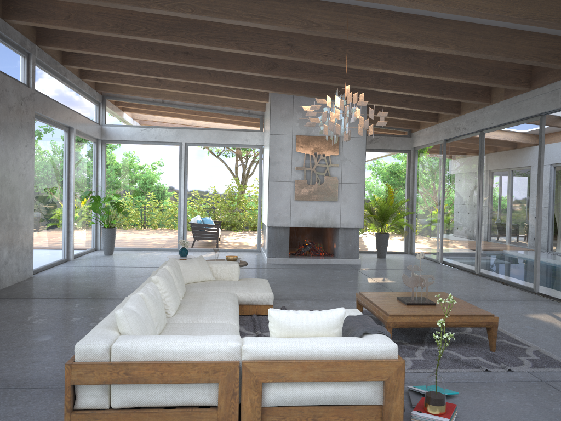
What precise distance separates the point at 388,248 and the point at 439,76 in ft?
19.9

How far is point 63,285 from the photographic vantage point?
7.22 meters

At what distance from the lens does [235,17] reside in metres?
5.85

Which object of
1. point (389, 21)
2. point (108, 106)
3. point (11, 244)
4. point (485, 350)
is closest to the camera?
point (485, 350)

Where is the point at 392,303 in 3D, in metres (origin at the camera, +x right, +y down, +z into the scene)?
(1.11, 0.93, 4.81)

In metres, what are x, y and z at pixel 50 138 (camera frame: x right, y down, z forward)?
(-4.19, -1.31, 8.84)

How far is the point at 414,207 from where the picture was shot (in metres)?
12.4

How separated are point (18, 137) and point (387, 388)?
6658 mm

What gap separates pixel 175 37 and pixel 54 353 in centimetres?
465

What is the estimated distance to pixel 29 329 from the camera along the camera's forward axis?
15.9ft

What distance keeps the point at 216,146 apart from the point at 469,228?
243 inches

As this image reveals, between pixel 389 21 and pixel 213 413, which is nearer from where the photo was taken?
pixel 213 413

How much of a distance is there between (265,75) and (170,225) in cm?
522

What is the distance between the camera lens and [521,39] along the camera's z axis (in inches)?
244

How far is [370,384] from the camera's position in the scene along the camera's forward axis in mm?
2921

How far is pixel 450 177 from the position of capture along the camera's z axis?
34.6ft

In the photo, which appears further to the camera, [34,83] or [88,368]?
[34,83]

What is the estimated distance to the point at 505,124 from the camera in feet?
27.7

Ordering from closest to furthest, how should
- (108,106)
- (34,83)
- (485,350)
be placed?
1. (485,350)
2. (34,83)
3. (108,106)

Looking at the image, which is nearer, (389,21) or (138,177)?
(389,21)

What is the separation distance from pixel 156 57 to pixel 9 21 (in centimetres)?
216

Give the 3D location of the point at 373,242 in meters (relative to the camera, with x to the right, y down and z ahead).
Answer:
(2.41, 0.81, 12.53)

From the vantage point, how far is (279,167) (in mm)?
10094
